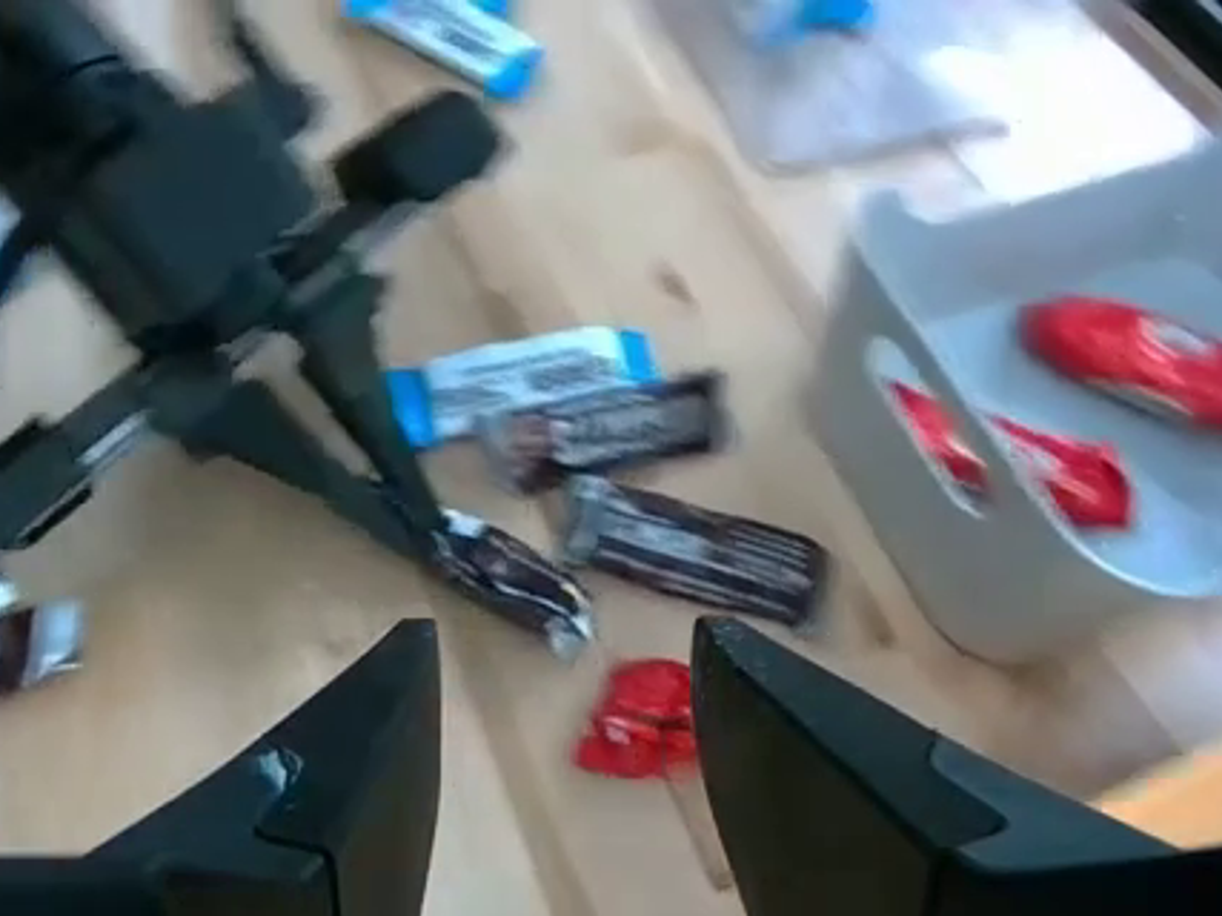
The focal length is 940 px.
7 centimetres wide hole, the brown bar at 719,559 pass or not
yes

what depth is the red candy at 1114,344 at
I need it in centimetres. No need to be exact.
The distance from the camera to the red candy at 1114,344 is 31 centimetres.

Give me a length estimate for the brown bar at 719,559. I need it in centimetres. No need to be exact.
Tip to tip, the brown bar at 719,559 measures about 8 centimetres.

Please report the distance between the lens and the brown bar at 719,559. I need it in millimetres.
Looking through the camera, the brown bar at 719,559 is about 291 millimetres away.

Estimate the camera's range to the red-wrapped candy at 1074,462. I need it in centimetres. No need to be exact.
The red-wrapped candy at 1074,462 has a depth from the camera of 30 centimetres.

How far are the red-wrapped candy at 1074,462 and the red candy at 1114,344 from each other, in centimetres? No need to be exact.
The straight-line distance between the red-wrapped candy at 1074,462 and the red candy at 1114,344 is 5 centimetres.

